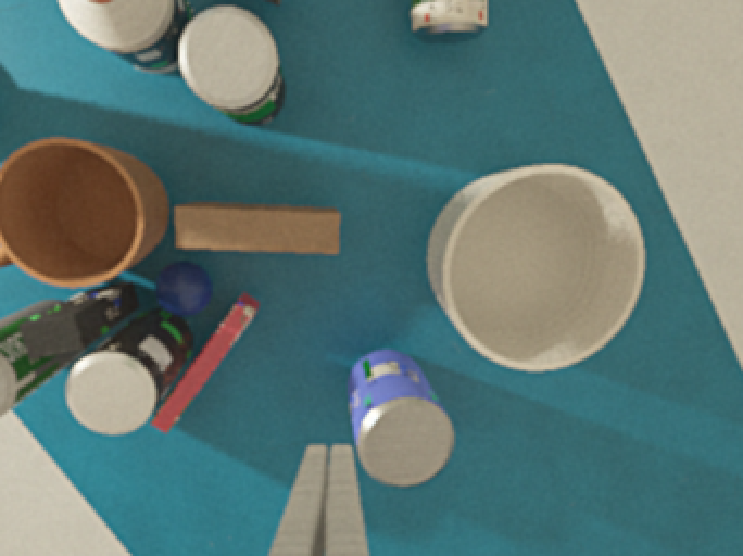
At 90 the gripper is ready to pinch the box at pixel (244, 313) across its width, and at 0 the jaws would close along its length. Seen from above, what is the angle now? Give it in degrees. 52 degrees.
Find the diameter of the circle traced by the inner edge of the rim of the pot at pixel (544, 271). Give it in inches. 5 inches.
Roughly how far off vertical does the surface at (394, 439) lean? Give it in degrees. 90 degrees.
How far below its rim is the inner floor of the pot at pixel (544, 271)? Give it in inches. 3 inches.
